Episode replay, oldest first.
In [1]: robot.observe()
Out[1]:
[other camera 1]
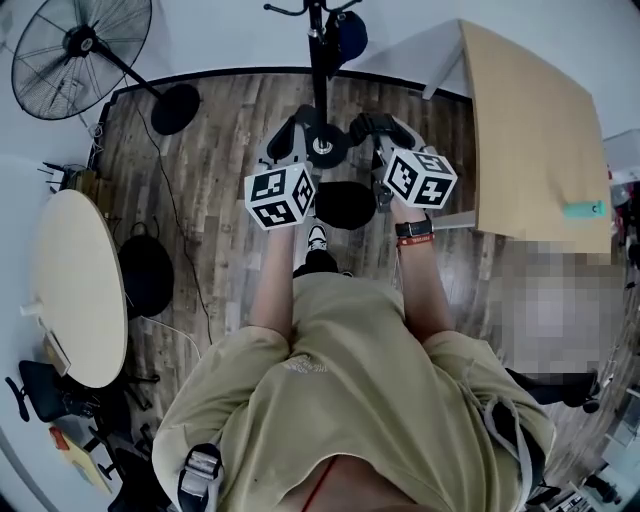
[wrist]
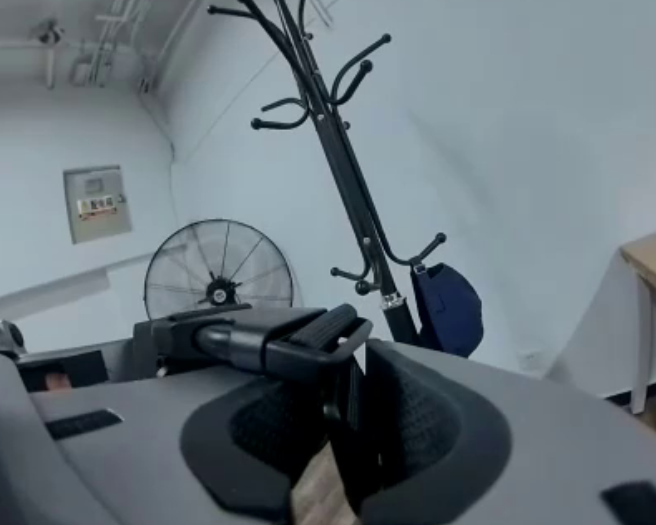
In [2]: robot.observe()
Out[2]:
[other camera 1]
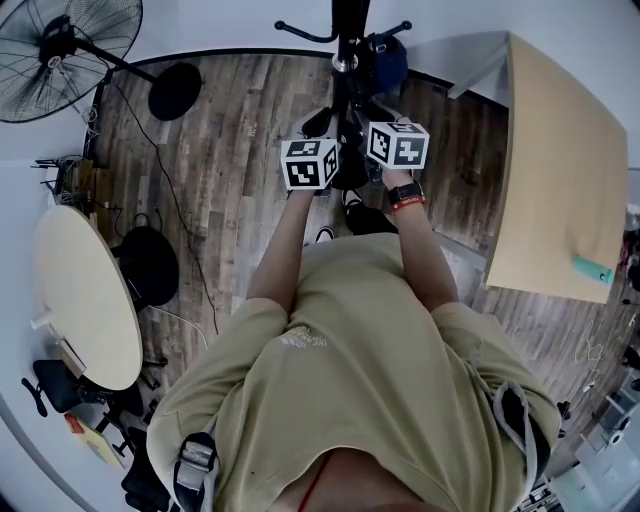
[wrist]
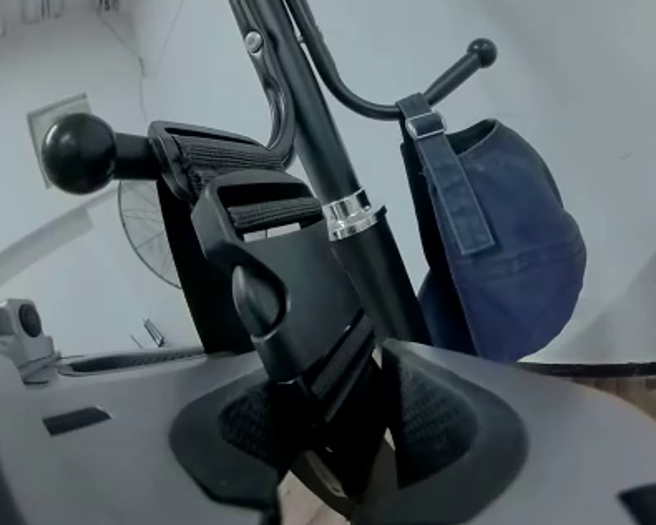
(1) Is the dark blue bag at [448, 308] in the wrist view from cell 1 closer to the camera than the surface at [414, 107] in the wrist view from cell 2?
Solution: no
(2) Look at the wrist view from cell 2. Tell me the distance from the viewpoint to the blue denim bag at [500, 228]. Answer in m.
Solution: 0.13 m
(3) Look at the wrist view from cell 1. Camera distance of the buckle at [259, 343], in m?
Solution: 0.09 m
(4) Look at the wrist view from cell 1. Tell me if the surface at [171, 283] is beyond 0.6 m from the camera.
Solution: yes
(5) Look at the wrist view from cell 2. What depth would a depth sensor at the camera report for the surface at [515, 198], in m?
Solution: 0.12 m
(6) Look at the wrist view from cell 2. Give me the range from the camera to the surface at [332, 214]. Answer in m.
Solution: 0.17 m
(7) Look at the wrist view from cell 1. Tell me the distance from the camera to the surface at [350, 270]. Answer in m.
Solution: 1.25 m
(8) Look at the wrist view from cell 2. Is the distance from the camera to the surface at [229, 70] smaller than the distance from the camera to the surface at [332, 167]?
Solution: no
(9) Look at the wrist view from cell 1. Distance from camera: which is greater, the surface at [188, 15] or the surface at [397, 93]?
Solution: the surface at [188, 15]
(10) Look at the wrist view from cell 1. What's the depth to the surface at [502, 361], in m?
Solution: 0.96 m
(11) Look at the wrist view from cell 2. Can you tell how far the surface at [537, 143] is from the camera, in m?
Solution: 0.44 m
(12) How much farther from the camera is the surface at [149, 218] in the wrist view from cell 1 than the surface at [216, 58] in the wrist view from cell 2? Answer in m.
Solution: 1.05 m
